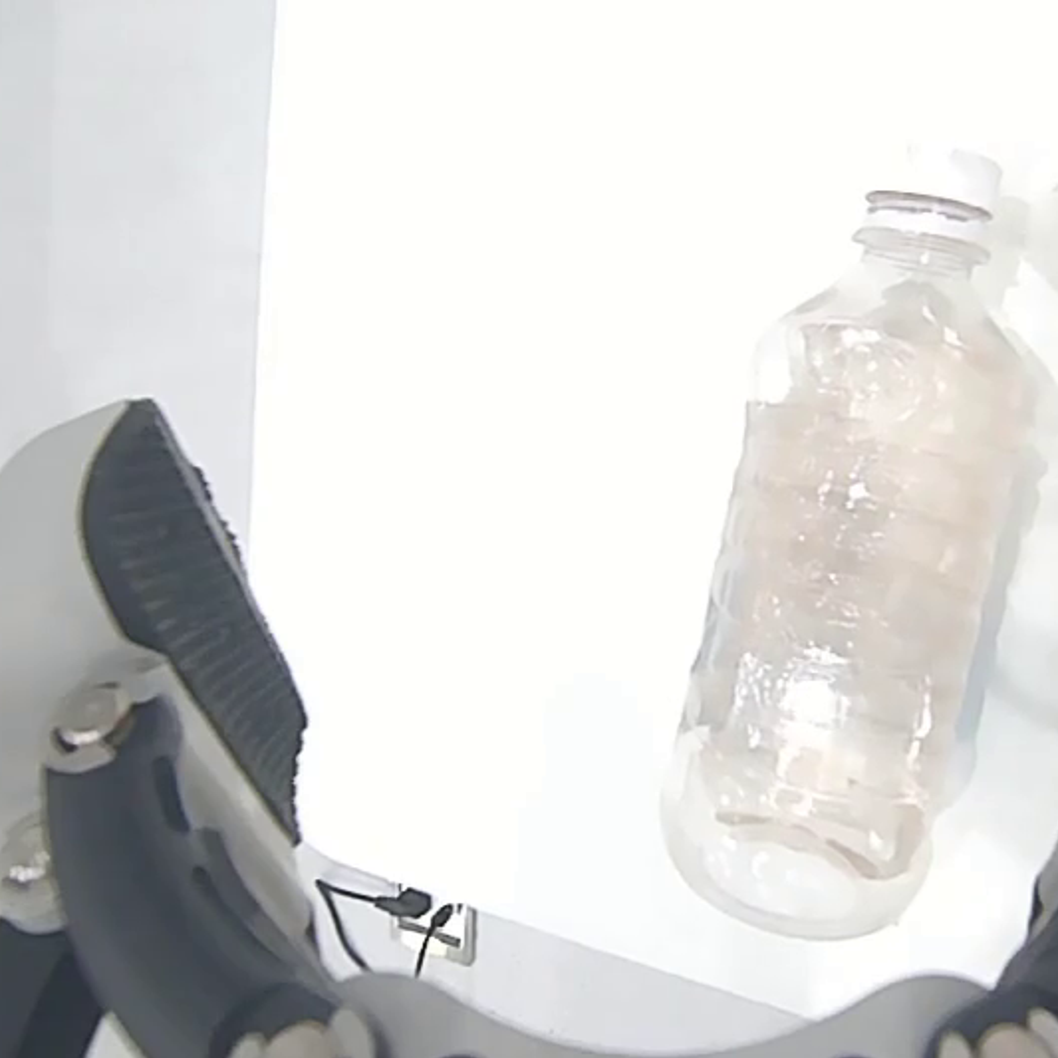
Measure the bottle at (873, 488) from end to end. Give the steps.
Actual size ≈ 18.1 cm
Edge pixels: (781, 932), (944, 154)
Size in pixels = √((944 - 781)² + (932 - 154)²) = 795 px
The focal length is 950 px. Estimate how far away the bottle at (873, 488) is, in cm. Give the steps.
Depth = focal length × actual size / size in pixels = 950 × 18.1 / 795 = 21.6 cm
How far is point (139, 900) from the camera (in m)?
0.07
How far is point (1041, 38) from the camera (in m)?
0.24
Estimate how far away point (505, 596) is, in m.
0.30
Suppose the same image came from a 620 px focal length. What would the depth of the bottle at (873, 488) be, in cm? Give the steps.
Depth = focal length × actual size / size in pixels = 620 × 18.1 / 795 = 14.1 cm
